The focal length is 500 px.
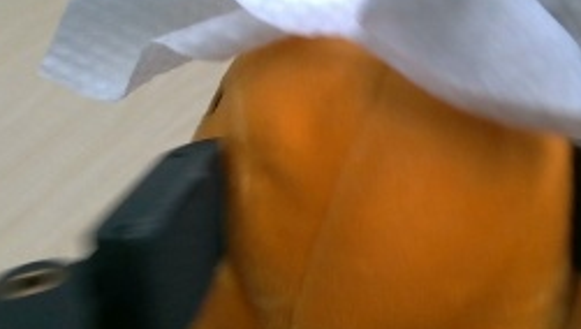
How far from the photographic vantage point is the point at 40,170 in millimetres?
260

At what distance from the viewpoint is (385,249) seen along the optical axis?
77 millimetres

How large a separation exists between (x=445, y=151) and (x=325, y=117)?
0.020 metres

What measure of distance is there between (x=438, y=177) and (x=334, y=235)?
0.74 inches

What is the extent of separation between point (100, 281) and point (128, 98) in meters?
0.252

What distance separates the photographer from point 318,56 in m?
0.091

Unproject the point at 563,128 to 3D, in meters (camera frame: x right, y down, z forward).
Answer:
(0.044, -0.006, 0.076)

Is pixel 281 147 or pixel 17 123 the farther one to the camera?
pixel 17 123

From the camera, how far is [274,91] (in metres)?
0.083

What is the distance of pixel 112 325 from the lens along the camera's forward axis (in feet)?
0.218

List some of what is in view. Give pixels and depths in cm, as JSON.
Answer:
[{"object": "orange fruit", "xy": [385, 242], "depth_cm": 7.7}]

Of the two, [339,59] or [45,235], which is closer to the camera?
[339,59]

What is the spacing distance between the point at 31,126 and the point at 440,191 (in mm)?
265

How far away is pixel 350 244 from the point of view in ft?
0.259

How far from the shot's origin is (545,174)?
7.8cm

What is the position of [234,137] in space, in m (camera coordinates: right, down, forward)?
(-0.009, -0.005, 0.087)

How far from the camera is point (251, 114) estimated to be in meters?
0.085

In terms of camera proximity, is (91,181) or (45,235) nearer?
(45,235)
